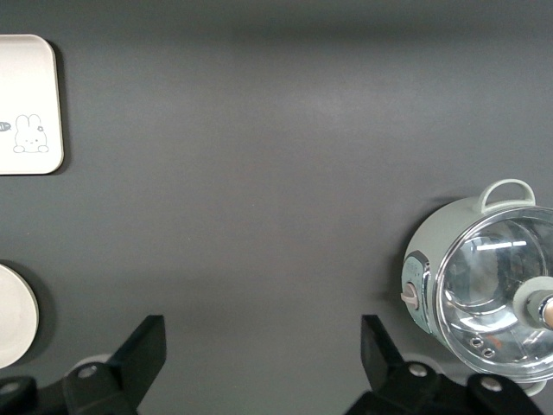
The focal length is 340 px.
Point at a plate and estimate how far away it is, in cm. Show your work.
Pixel: (10, 316)
Edges: (19, 275), (19, 358)
Span in pixels = 358 - 275 = 83 px
Physical span ≈ 15.1 cm
Distance from the camera = focal length × physical span / span in pixels = 340 × 15.1 / 83 = 61.9 cm
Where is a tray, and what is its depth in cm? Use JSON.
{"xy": [26, 104], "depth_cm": 55.4}
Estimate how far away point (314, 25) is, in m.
0.537
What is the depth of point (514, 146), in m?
0.553
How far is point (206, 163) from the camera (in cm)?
56.3
